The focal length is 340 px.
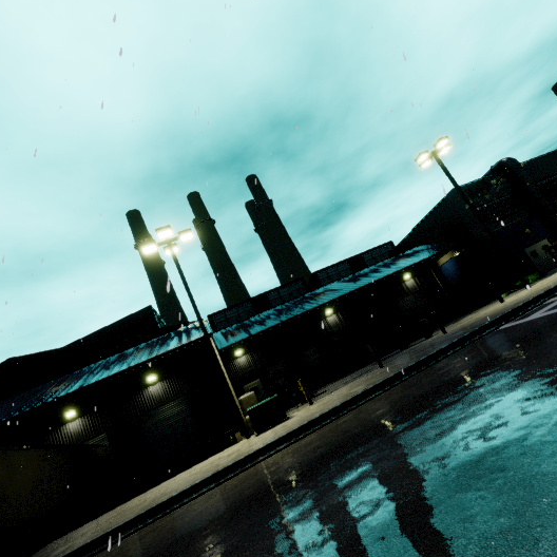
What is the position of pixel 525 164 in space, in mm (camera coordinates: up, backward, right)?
(11272, -32539, 24501)

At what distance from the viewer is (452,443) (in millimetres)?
4090

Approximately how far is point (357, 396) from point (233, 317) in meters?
24.9

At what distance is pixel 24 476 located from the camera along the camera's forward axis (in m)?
13.0

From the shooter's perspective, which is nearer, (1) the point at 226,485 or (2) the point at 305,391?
(1) the point at 226,485

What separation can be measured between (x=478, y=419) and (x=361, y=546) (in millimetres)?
2508

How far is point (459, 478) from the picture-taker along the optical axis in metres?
3.21

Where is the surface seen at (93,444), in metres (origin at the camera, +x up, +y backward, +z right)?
(-9.53, -19.63, -10.55)

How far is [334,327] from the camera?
31.9 metres

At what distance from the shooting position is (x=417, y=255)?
3123 centimetres

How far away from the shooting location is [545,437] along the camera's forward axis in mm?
3141

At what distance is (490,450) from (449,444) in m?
0.71

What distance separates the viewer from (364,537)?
10.0ft

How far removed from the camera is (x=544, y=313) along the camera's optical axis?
383 inches

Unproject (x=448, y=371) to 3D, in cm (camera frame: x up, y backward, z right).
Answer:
(-241, -845, 437)

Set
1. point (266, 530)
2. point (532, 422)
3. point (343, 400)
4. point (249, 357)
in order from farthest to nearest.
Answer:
point (249, 357), point (343, 400), point (266, 530), point (532, 422)

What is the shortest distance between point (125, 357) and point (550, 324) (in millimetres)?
20850

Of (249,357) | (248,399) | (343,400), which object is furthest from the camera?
(249,357)

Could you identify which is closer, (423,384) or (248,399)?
(423,384)

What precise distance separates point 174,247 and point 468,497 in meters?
16.2

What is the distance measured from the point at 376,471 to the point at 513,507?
2.26 meters

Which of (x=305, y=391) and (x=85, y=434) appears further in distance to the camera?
(x=85, y=434)

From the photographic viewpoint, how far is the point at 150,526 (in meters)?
8.15
